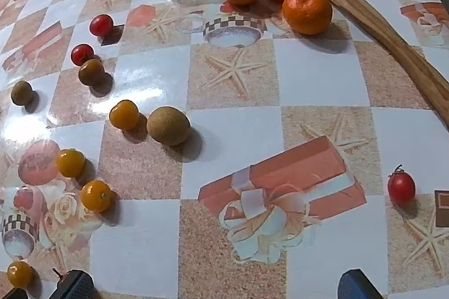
Would a robot be mistaken if it reported that the round brown fruit @ [167, 124] appears right of the wooden strip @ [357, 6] in the camera image?
Answer: yes
If the image were mirrored left-to-right, which side would the wooden strip be on relative to the round brown fruit @ [167, 124], right or left?
Answer: left
Would a line sliding down from the top of the photo reach the round brown fruit @ [167, 124] before the wooden strip?
Answer: no
